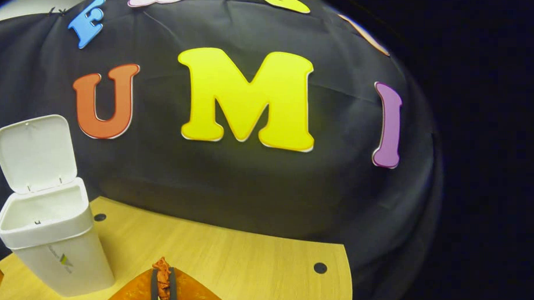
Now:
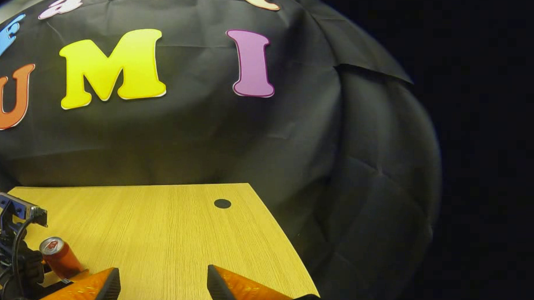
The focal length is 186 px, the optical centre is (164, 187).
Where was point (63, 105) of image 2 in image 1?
[184, 133]
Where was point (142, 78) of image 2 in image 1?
[289, 124]
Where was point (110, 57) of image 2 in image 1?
[252, 83]
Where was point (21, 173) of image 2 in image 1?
[110, 186]
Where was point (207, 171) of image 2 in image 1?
[315, 231]
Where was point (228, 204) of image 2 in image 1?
[324, 269]
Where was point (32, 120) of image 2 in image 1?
[136, 137]
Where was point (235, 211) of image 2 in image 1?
[328, 278]
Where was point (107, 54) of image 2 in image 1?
[248, 77]
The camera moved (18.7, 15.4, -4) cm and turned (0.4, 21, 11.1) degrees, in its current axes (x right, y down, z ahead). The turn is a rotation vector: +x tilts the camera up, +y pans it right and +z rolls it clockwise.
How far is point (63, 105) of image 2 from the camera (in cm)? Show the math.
In image 1: (184, 133)
Lens distortion: too large to triangulate
Depth ~ 50.3 cm
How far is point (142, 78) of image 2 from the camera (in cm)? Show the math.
In image 1: (289, 124)
Lens distortion: too large to triangulate
Depth ~ 47.0 cm
